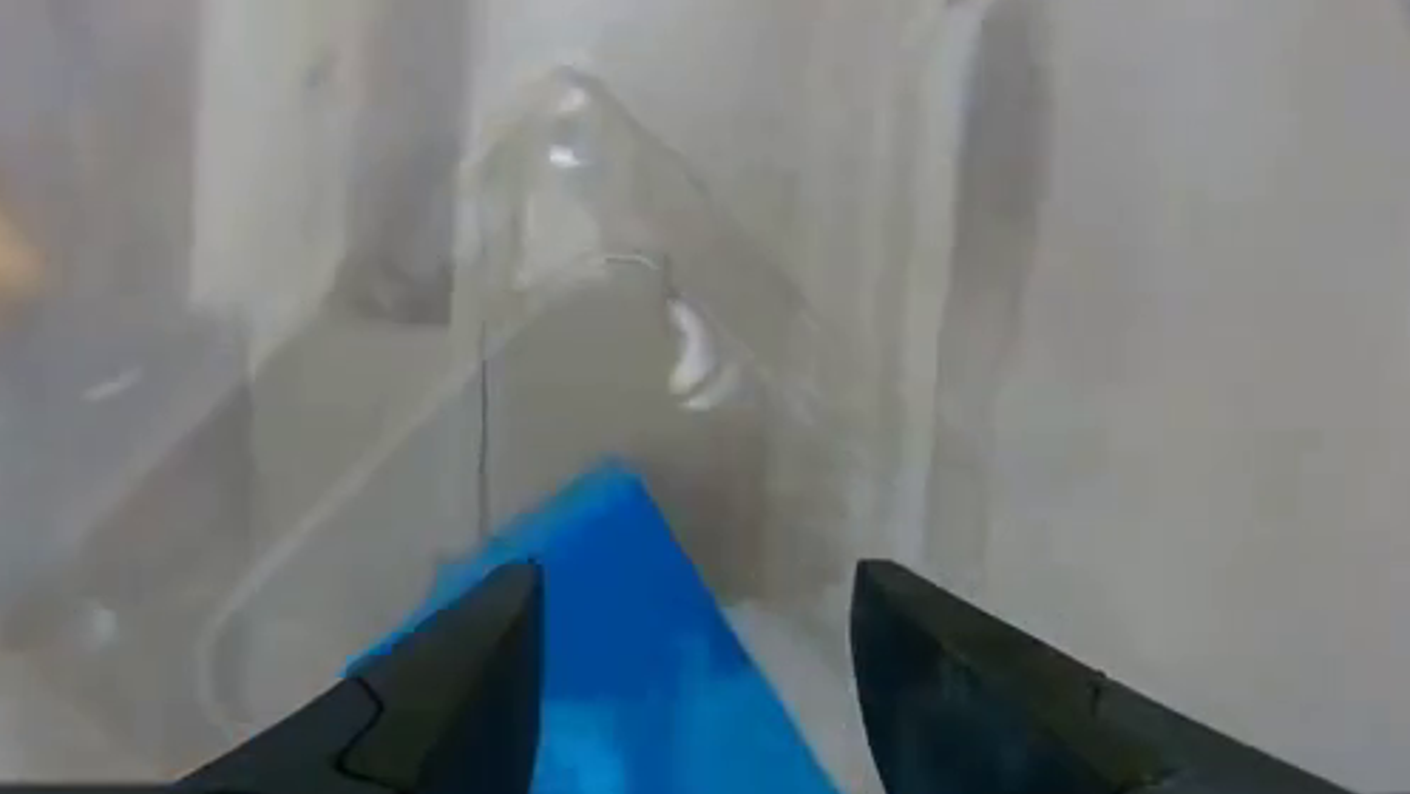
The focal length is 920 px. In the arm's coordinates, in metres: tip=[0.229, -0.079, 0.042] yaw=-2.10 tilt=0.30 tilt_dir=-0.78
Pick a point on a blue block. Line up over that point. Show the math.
Blue block: at (619, 681)
Going straight down, the gripper lands at: (672, 556)
Gap right in the image ≈ -0.009 m
Gap up in the image ≈ -0.019 m
Image right, in the arm's axes = (cos(yaw), sin(yaw)) = (cos(-2.10), sin(-2.10)) = (-0.505, -0.863)
Image up, in the arm's axes = (-sin(yaw), cos(yaw)) = (0.863, -0.505)
Move = gap right × image right + gap up × image up = -0.009 × (-0.505, -0.863) + (-0.019) × (0.863, -0.505) = (-0.012, 0.017) m
New position = tip + move = (0.229, -0.079) + (-0.012, 0.017) = (0.217, -0.062) m
Length of the move = √((-0.012)² + 0.017²) = 0.021 m
Lined up before moving (within 0.02 m)? 0.021 ≥ 0.02, so no
